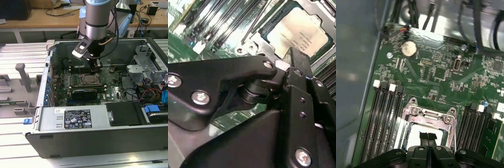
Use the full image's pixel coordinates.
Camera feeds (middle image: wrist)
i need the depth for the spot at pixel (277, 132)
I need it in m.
0.079 m

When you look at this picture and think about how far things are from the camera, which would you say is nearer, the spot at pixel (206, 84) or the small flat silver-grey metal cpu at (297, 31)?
the spot at pixel (206, 84)

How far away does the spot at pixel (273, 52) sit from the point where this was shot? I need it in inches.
7.2 in

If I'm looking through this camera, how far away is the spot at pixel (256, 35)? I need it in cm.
17.6 cm

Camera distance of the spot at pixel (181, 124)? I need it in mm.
74 mm

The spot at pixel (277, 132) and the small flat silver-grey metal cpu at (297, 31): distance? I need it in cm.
11.4 cm

